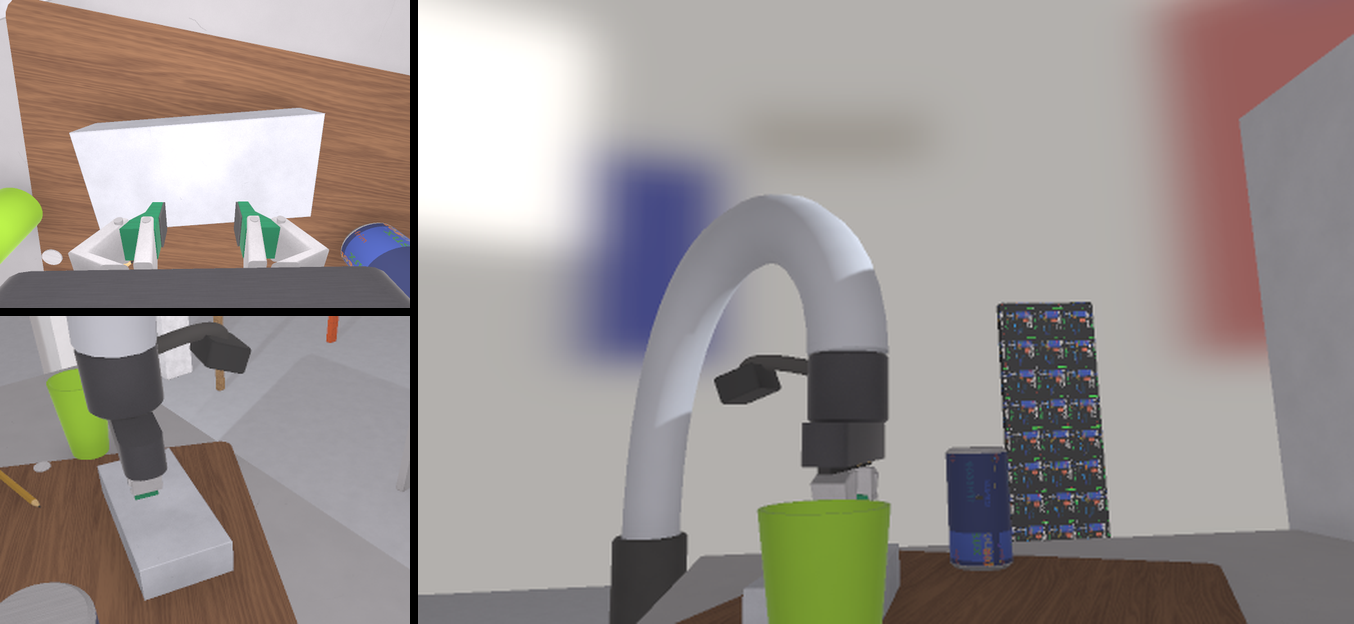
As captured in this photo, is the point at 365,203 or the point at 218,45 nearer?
the point at 218,45

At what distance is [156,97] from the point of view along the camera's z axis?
165mm

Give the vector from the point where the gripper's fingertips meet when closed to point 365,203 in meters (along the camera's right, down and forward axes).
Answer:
(0.178, 0.012, 0.079)

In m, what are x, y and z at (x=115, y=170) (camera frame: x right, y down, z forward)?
(-0.068, 0.012, 0.146)

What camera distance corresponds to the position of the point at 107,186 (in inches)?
5.91

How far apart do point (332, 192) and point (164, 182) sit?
0.17m

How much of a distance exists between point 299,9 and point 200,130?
0.400 ft

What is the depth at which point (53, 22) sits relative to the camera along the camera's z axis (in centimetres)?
14.5

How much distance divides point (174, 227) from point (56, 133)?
5.80 inches

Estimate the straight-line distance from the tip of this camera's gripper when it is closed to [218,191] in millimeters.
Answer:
31

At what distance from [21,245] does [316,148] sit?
0.32 meters

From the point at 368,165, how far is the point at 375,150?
0.02 meters

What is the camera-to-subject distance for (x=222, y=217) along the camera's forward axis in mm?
163

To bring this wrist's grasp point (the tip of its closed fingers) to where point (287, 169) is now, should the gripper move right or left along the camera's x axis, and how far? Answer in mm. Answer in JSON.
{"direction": "right", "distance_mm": 68}

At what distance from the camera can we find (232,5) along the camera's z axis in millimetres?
145

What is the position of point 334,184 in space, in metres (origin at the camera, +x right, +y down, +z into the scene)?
(0.134, 0.031, 0.198)

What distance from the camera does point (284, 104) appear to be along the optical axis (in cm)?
17.0

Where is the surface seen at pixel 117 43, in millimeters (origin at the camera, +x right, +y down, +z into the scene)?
(-69, -87, 151)

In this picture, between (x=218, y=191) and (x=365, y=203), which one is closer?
(x=218, y=191)

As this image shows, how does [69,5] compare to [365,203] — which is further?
[365,203]

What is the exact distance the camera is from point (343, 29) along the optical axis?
15.2 cm

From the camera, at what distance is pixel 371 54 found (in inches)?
6.26

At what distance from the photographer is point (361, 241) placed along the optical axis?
0.20m

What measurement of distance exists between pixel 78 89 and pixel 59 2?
61 millimetres
